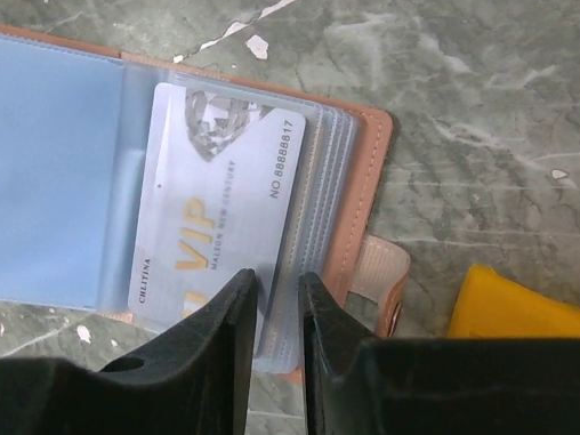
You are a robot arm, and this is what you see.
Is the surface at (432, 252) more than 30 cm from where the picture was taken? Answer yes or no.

no

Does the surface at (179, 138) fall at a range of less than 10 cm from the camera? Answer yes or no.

no

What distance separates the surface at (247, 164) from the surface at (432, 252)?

6.8 cm

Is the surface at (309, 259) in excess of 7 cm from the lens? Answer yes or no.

yes

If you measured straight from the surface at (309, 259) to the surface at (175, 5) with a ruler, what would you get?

10.2 cm

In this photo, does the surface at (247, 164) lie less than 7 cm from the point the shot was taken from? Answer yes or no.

no

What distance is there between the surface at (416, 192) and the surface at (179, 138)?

8.1 cm

